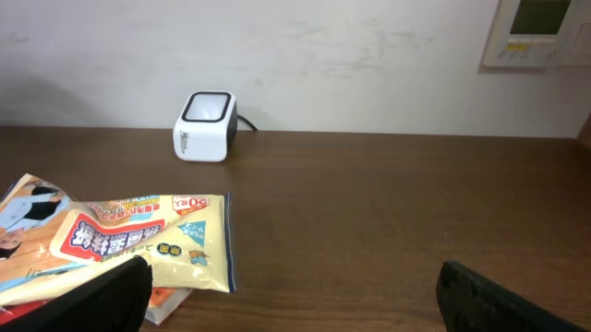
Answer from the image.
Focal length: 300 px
Identify the one closer to the camera: the surface at x=267, y=273 or the surface at x=492, y=44. It looks like the surface at x=267, y=273 is nearer.
Identify the one closer to the camera: the surface at x=383, y=160 or the surface at x=338, y=190. It looks like the surface at x=338, y=190 is nearer.
Identify the one closer to the camera: the surface at x=156, y=301 or the surface at x=74, y=183. It looks like the surface at x=156, y=301 is nearer.
Looking at this photo, what's the depth of the surface at x=501, y=33? Somewhere near 52.0 cm.
Not the pixel distance, the real one: how far is the surface at x=156, y=301 from the surface at x=267, y=273? Around 10.4 cm.
Can you measure the surface at x=338, y=190 to the surface at x=383, y=160? I'd say 13.3 cm.
